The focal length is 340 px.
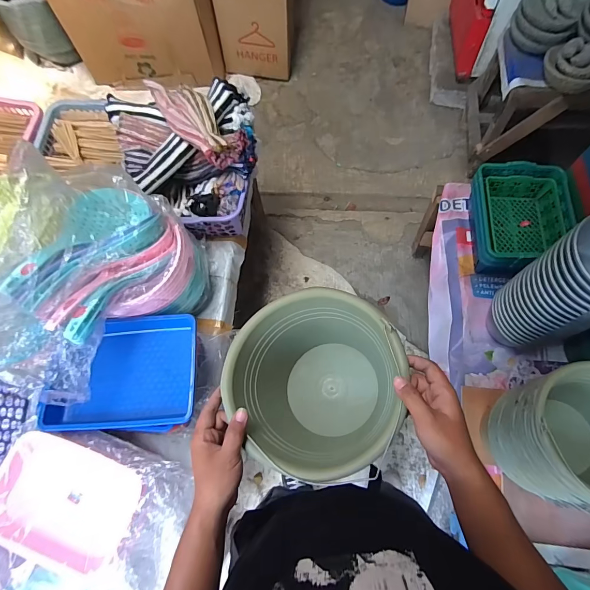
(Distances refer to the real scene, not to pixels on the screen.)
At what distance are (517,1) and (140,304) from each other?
175.2 centimetres

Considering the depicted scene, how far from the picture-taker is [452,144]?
1.744 metres

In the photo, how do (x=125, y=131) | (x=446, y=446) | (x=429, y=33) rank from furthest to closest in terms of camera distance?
1. (x=429, y=33)
2. (x=125, y=131)
3. (x=446, y=446)

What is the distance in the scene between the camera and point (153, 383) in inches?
33.65

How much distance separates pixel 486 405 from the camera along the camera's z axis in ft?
2.836

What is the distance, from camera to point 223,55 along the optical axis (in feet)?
6.090

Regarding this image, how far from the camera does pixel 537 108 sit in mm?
1368

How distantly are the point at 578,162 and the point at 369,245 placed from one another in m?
0.815

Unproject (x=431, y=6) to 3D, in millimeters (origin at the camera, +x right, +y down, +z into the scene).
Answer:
(749, -1532, 1905)

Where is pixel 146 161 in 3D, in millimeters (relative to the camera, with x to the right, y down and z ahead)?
(-424, -379, 1079)

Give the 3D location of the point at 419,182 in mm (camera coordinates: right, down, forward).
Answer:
(647, -564, 1727)

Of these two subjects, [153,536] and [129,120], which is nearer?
[153,536]

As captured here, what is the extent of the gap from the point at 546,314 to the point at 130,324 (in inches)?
38.93

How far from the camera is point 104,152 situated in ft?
4.018

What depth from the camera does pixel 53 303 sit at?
73.3cm

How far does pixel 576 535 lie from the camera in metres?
0.724

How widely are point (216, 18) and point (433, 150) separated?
1.186 meters

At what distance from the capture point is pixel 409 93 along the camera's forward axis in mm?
1908

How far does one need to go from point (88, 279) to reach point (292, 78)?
171.7cm

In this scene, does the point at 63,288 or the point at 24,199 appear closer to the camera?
the point at 24,199

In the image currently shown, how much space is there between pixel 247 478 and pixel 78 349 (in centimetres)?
79.4

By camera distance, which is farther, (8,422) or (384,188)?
(384,188)

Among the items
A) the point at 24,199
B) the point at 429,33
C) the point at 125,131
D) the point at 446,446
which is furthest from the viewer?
the point at 429,33
